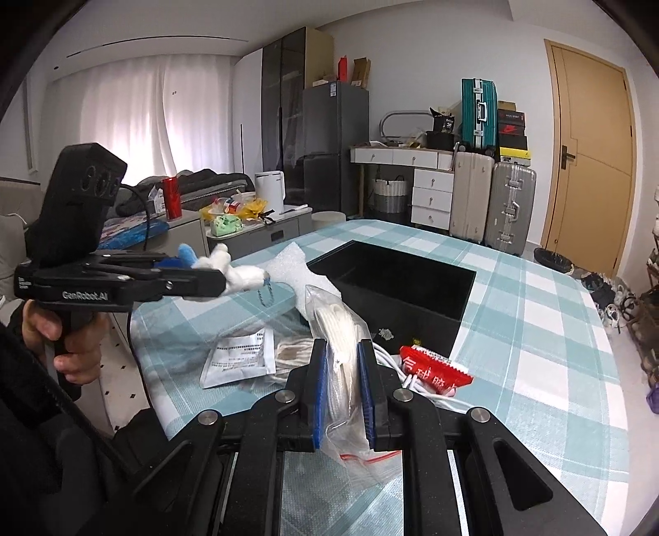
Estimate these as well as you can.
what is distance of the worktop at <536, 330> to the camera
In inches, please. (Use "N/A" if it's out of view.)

approx. 11.0 in

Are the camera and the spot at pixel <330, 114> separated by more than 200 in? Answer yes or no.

no

